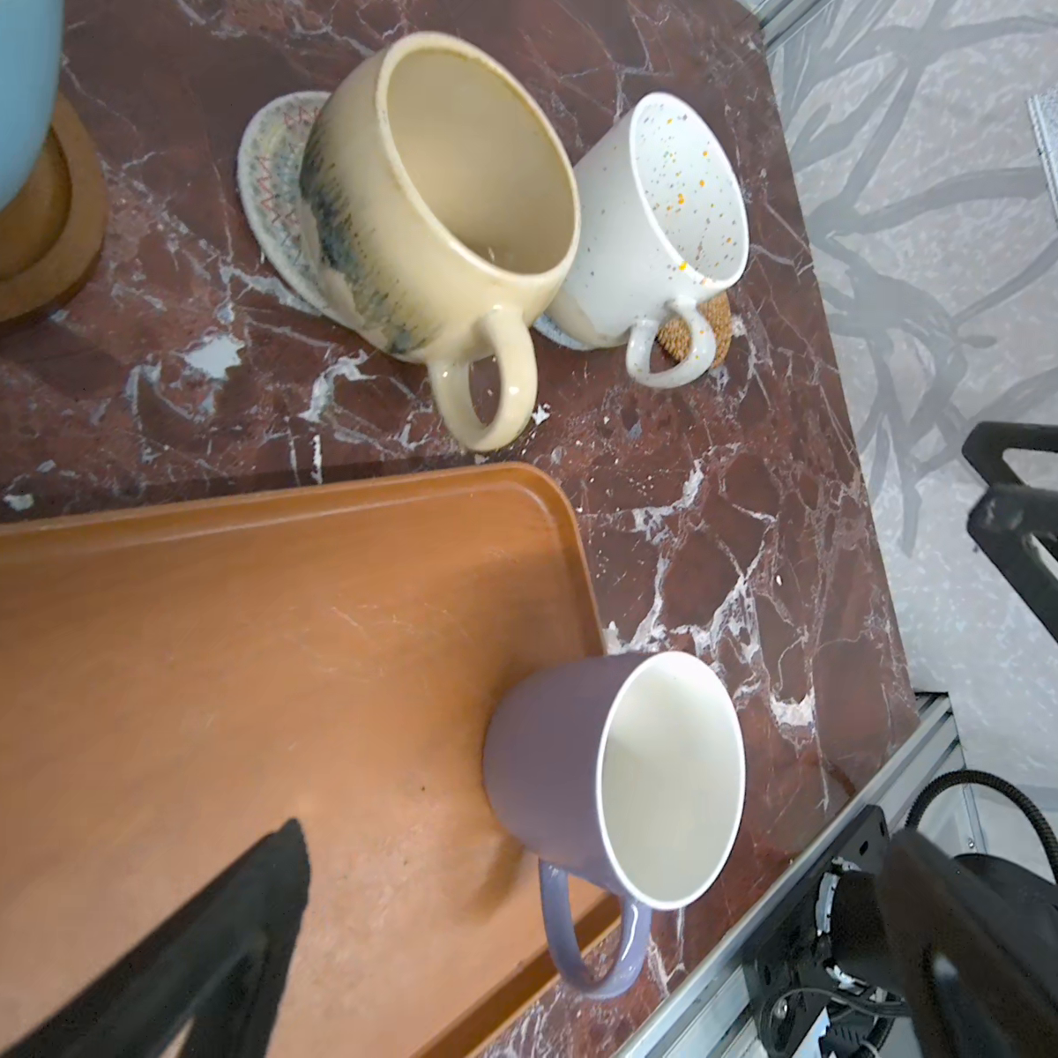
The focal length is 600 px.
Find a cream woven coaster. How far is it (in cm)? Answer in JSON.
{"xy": [266, 183], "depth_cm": 24.9}
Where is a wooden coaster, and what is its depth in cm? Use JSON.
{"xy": [22, 265], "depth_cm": 19.1}
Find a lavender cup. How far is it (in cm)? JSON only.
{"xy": [619, 778], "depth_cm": 30.1}
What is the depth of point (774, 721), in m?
0.435
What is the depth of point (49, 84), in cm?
15.4
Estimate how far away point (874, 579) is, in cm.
58.4
